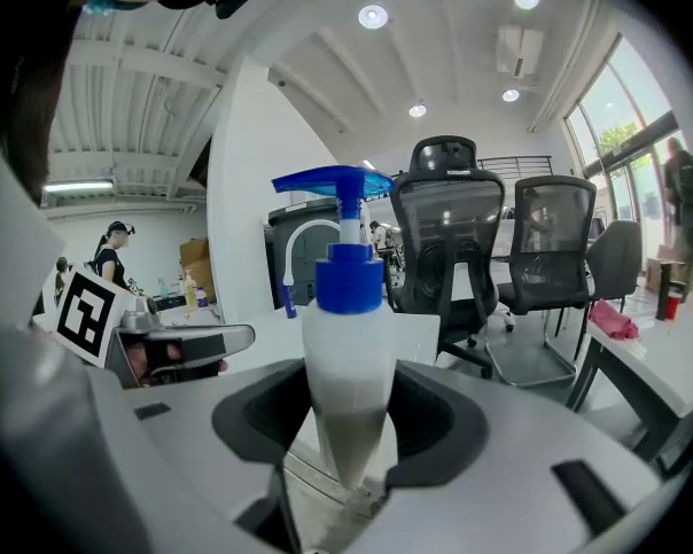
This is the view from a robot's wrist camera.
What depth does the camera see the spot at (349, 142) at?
520.0 cm
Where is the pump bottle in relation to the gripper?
Between the gripper's black fingers
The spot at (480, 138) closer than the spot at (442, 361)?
No
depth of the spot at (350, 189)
7.3 cm
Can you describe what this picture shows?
A wide-angle view of a bright indoor workspace shows a gripper around a pump bottle, with office chairs, tables and people in the background.
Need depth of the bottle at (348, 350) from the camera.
7.3 cm
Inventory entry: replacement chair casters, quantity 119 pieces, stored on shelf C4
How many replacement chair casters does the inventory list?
The inventory lists 119 pieces.
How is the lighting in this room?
Bright, with daylight and ceiling lights
